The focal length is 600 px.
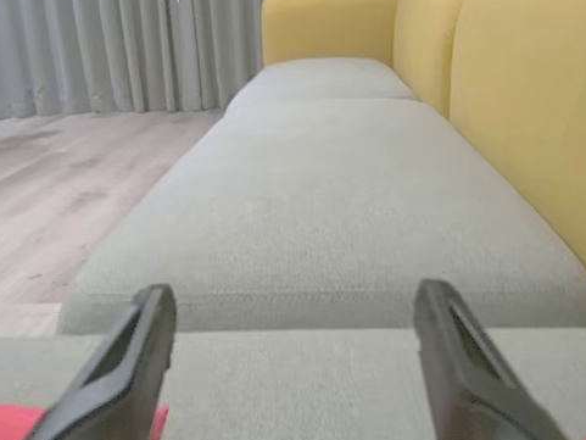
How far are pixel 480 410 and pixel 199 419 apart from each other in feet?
0.865

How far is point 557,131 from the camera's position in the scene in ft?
2.531

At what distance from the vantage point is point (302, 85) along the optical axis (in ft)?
6.211

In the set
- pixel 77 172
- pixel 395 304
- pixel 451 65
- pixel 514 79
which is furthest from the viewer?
pixel 77 172

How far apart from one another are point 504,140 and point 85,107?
3.262 metres

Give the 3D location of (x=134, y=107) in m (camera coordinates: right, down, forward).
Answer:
(-0.982, -0.693, 3.748)

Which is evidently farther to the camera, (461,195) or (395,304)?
(461,195)

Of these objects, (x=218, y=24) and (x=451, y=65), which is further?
(x=218, y=24)

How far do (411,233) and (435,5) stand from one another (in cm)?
126.6

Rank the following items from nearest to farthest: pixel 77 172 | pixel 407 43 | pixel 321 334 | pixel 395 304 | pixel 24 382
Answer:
pixel 24 382
pixel 321 334
pixel 395 304
pixel 407 43
pixel 77 172

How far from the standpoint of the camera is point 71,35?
11.931ft

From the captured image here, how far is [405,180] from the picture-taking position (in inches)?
31.87

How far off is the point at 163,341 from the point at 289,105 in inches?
53.21

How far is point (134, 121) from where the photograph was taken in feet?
11.280

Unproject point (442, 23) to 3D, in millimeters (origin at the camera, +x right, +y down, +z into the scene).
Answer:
(388, -509, 1589)

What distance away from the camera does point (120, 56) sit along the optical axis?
3.662 metres

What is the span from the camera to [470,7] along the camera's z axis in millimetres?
1362

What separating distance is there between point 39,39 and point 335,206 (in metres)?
3.510

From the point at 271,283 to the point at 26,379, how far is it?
25.9 cm

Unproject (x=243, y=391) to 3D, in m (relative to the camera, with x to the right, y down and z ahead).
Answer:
(-0.029, 0.101, 0.346)

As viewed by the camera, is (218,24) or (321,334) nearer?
(321,334)

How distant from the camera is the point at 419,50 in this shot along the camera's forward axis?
1.856 metres

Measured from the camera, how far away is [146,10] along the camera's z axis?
140.54 inches
